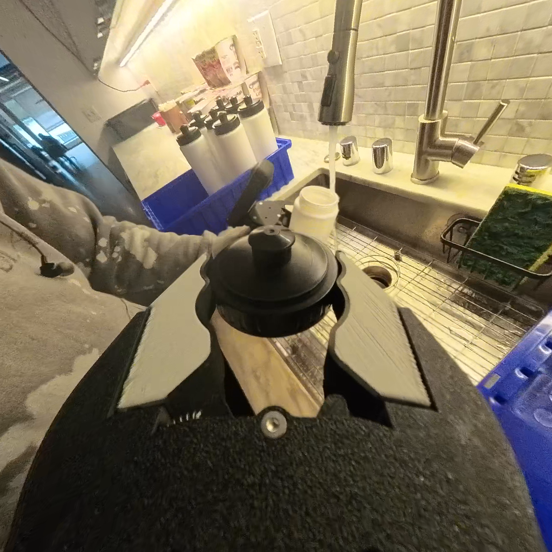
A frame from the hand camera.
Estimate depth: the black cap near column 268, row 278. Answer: 106mm
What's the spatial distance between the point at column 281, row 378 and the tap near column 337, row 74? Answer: 392mm
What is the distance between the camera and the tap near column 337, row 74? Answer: 265mm
